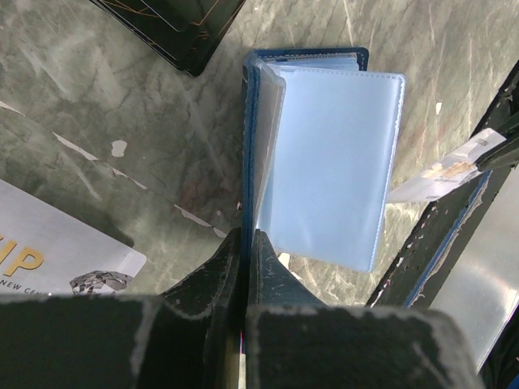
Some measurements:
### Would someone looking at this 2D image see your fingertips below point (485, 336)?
no

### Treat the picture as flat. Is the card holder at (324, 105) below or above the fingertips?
above

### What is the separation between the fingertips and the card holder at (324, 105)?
2.5 in

